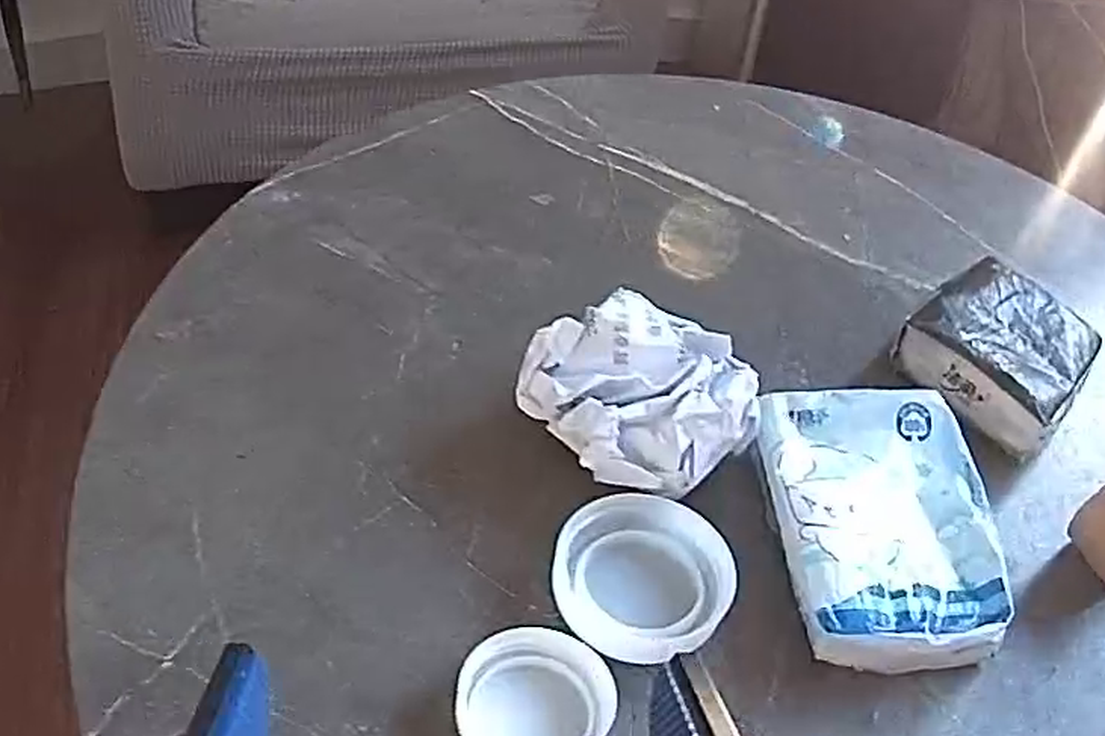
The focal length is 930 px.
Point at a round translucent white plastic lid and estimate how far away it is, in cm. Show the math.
Pixel: (644, 582)
Edge pixels: (555, 550), (729, 608)
Span in pixels = √((729 - 555)² + (608 - 550)²) = 183 px
Actual span ≈ 4.2 cm
Depth = focal length · actual span / span in pixels = 930 · 4.2 / 183 = 21.3 cm
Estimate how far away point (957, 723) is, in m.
0.185
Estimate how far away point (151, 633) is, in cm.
19.1
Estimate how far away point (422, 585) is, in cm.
20.5
